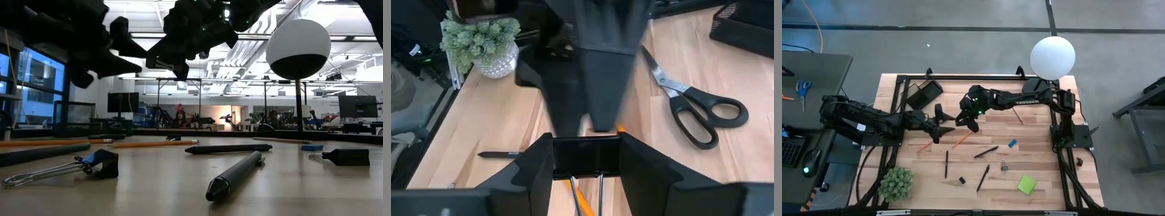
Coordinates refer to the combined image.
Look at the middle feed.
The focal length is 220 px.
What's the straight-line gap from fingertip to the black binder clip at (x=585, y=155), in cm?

approx. 1.1 centimeters

